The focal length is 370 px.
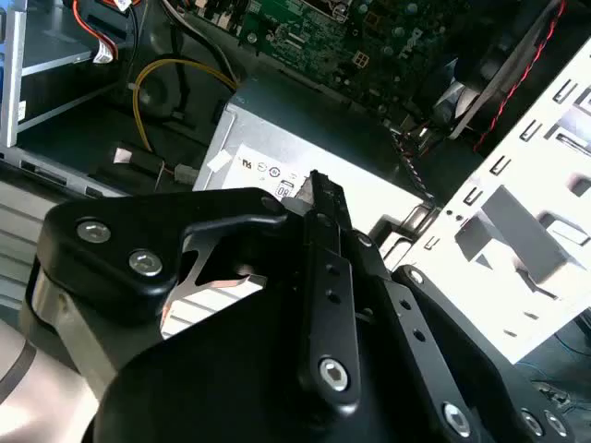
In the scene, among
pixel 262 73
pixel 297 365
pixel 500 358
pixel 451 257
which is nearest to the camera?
pixel 297 365

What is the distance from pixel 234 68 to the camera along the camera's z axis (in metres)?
0.33

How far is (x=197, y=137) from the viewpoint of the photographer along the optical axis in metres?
0.37

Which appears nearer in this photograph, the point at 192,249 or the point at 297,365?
the point at 297,365

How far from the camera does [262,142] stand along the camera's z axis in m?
0.21

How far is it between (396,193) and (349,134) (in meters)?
0.07

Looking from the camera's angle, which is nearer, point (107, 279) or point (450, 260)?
point (107, 279)

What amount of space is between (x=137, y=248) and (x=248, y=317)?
0.091 feet

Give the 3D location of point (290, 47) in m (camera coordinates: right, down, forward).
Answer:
(-0.004, -0.147, 0.313)

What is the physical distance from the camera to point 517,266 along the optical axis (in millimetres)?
440

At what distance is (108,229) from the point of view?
0.257ft

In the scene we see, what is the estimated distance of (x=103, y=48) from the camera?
0.872ft

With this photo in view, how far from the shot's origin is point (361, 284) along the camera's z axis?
0.11 m

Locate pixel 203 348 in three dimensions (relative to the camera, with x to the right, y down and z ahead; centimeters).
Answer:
(-1.7, 2.4, 6.8)

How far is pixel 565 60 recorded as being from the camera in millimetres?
172

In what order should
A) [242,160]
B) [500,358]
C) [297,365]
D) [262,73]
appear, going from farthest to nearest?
[262,73]
[242,160]
[500,358]
[297,365]

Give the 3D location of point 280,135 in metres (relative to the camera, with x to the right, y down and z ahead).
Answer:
(-0.008, -0.047, 0.208)

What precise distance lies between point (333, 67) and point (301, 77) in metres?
0.03

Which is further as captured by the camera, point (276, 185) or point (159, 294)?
point (276, 185)

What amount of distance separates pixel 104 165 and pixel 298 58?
187mm

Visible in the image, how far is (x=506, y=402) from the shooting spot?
8.0cm

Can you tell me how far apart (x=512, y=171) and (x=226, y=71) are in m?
0.24

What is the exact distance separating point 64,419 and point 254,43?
1.414 feet
